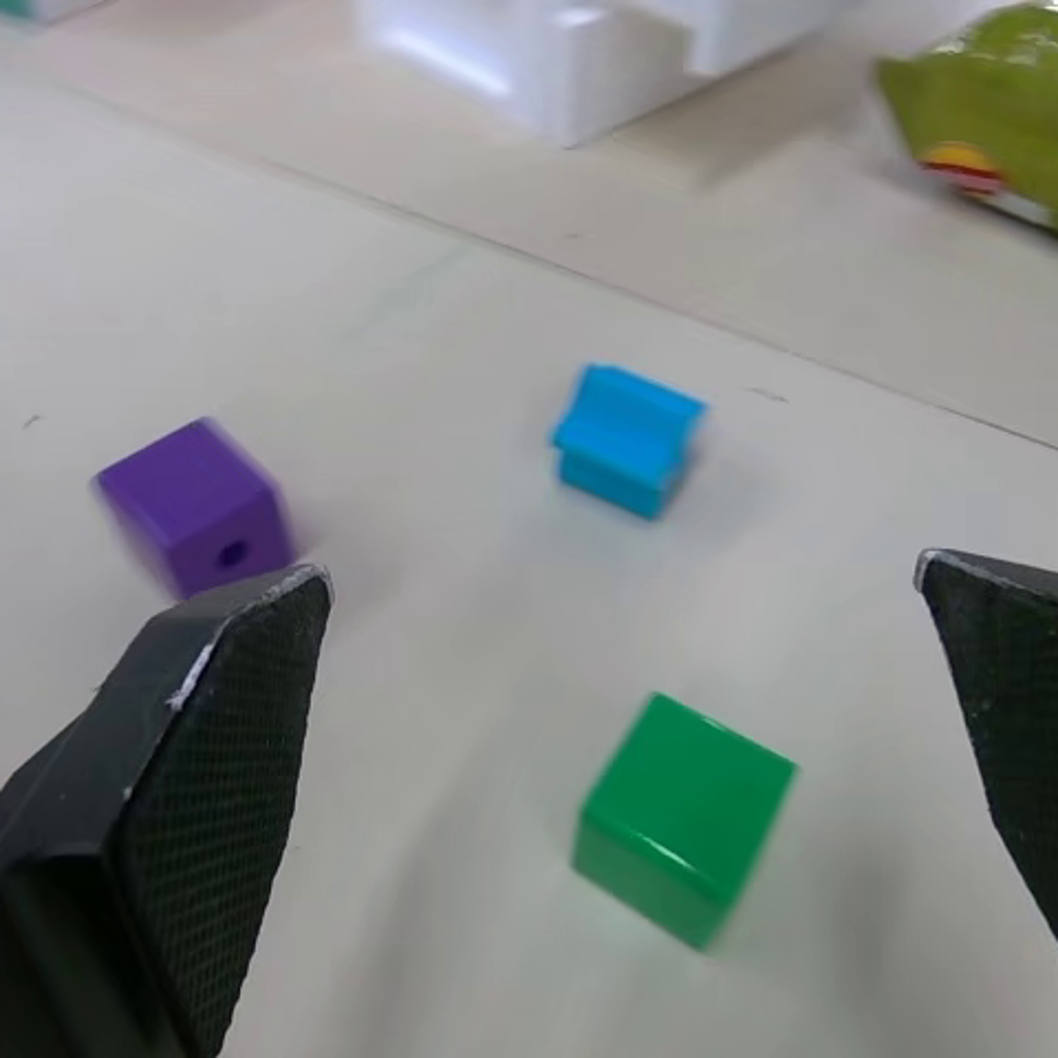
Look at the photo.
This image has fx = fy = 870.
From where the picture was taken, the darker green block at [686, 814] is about 0.142 m away.
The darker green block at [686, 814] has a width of 0.028 m.
